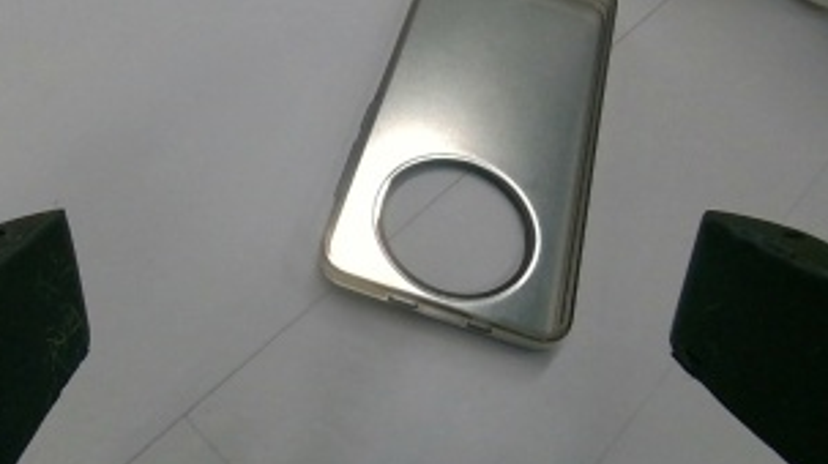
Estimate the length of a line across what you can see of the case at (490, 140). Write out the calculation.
Physical span ≈ 8.4 cm
Opposite edges: (371, 102), (592, 174)
Span in the image = √((592 - 371)² + (174 - 102)²) = 232 px
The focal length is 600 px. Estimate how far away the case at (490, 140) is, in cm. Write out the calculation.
Depth = focal length · physical span / span in the image = 600 · 8.4 / 232 = 21.7 cm
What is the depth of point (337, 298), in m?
0.186
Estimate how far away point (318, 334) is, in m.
0.180
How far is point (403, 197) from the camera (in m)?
0.203
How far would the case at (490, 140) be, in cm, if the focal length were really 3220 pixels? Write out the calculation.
Depth = focal length · physical span / span in the image = 3220 · 8.4 / 232 = 116.6 cm
